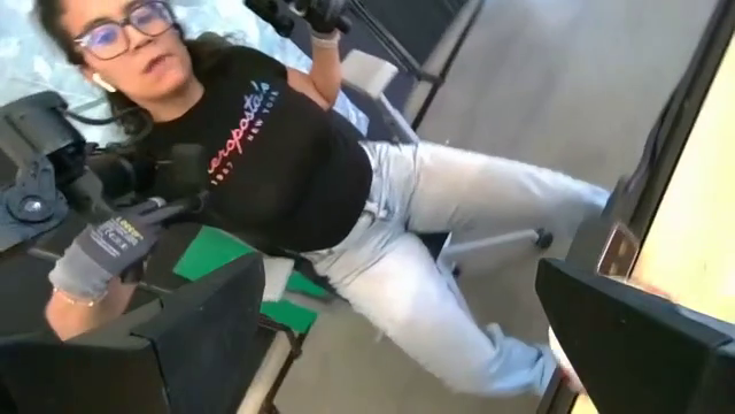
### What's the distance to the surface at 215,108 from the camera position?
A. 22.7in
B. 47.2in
A

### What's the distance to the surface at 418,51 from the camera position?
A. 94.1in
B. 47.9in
A

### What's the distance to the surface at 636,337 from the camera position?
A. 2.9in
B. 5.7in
A

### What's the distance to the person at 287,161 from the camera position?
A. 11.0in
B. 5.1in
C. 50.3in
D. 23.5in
D

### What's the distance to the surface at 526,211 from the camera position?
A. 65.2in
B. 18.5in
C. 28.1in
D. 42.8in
C

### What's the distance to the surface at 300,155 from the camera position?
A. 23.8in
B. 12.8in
A

